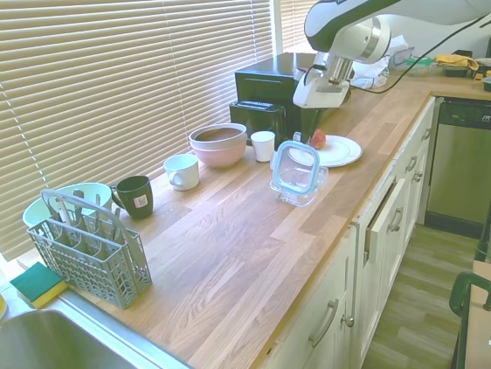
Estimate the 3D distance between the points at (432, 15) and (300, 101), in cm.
32.2
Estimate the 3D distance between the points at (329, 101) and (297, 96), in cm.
12.0
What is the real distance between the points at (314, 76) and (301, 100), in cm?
5.9
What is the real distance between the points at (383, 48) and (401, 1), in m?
0.18
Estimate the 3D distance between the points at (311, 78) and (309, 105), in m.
0.06
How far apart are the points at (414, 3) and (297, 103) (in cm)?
32.6
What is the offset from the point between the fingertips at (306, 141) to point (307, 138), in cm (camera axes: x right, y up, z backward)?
0.3, 0.6, 1.5
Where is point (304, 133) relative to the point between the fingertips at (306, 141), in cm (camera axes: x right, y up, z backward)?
-0.5, 1.9, 1.3
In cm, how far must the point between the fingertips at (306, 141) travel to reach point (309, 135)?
2.7
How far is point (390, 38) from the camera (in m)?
0.68
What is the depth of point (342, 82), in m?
0.84
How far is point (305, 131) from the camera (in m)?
0.87
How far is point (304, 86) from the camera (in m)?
0.75
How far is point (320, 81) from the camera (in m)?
0.76
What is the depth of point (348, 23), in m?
0.59
